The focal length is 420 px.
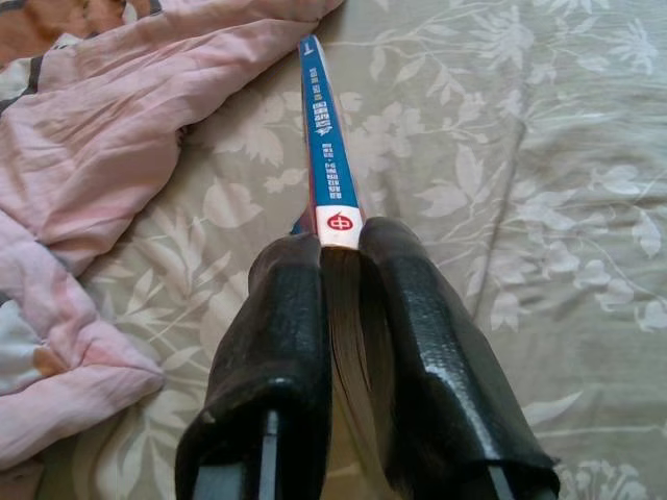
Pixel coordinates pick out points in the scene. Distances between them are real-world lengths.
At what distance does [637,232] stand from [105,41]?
499 millimetres

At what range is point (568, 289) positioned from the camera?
31.5 centimetres

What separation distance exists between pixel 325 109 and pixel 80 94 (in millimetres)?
312

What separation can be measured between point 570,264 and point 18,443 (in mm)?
388

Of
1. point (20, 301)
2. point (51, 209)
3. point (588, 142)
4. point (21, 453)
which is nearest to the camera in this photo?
point (21, 453)

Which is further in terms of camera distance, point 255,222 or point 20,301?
point 255,222

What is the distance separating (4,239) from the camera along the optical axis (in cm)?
30.3

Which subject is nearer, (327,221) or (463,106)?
(327,221)

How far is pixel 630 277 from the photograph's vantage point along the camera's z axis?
314 mm

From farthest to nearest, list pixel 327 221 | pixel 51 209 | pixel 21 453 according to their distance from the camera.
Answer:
pixel 51 209 → pixel 21 453 → pixel 327 221

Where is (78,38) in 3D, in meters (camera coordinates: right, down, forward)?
(-0.252, -0.210, 0.417)

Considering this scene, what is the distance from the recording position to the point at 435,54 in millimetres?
420

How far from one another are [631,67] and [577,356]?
0.295 metres

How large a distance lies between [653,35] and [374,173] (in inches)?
12.68

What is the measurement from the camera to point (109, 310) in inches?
12.66

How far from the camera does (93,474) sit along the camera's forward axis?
0.278 metres

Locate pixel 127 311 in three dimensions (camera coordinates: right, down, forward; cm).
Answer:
(-15.7, 5.1, 32.2)

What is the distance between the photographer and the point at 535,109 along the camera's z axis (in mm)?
384

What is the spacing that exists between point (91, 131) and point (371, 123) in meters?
0.245

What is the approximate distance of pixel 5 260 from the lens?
292 millimetres

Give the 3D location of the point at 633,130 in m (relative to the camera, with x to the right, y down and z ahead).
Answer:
(0.271, -0.103, 0.367)

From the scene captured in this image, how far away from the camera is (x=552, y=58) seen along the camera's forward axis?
0.408 m

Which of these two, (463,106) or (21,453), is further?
(463,106)
